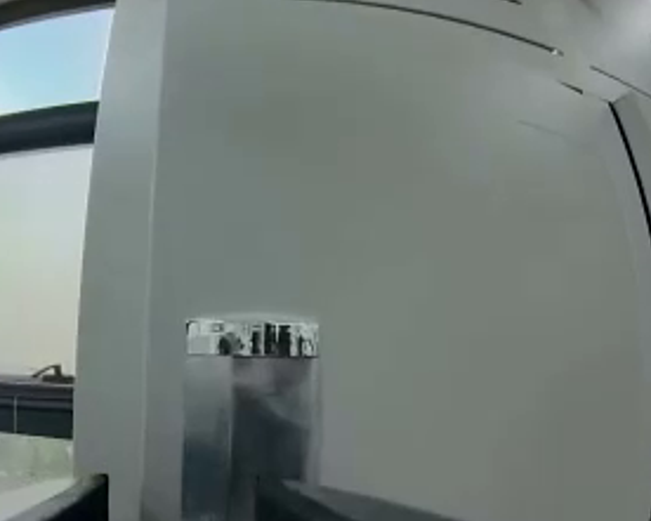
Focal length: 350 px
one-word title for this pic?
Reflections

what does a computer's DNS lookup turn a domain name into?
An IP address

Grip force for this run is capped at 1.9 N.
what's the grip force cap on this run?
The grip force is capped at 1.9 N.

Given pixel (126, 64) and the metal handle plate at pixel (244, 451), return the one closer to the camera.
the metal handle plate at pixel (244, 451)

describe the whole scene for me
A plain grey surface fills most of the view, with a shiny metallic piece standing out near the bottom. On the left there's a strip of brighter background with dark horizontal bars, and dark parts poke in along the bottom edge.

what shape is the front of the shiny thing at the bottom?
It looks like an upright rectangle with a flat top.

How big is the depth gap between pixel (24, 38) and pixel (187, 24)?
about 764 millimetres

